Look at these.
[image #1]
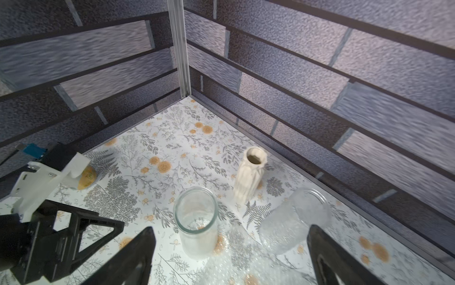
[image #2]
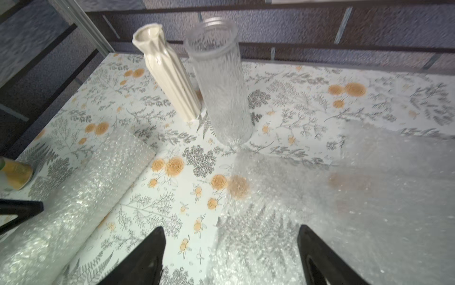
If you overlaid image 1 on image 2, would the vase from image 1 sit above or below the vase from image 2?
Below.
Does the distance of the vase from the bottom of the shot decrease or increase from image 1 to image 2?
Increase.
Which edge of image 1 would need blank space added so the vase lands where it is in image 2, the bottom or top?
Bottom.
